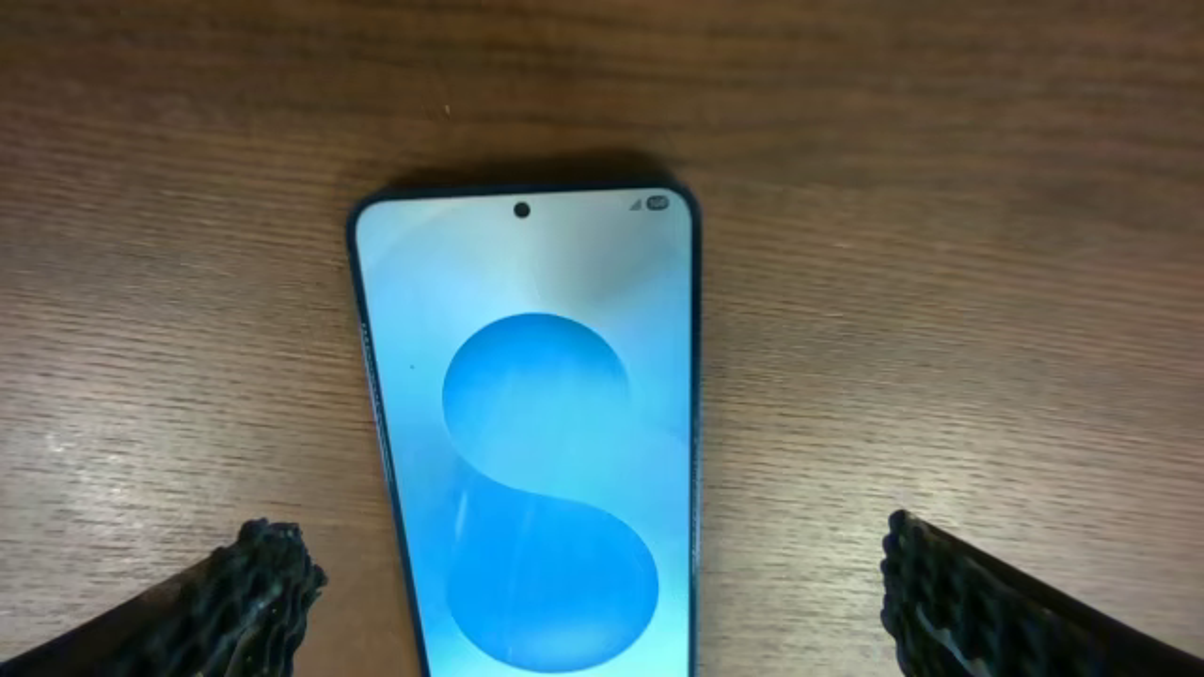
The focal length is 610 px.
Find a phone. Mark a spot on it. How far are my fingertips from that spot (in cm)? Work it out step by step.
Where the fingertips would meet: at (597, 555), depth ≈ 9.5 cm
Phone: at (529, 283), depth ≈ 13.4 cm
Ahead = object depth - fingertip depth = 13.4 - 9.5 = 3.9 cm
Right of the fingertips ≈ -1.5 cm
Down from the fingertips ≈ -4.6 cm
Total distance = √(ahead² + right² + down²) = √(3.9² + (-1.5)² + (-4.6)²) = 6.2 cm
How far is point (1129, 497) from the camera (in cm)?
16.9
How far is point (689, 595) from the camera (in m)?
0.162
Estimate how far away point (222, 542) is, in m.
0.161
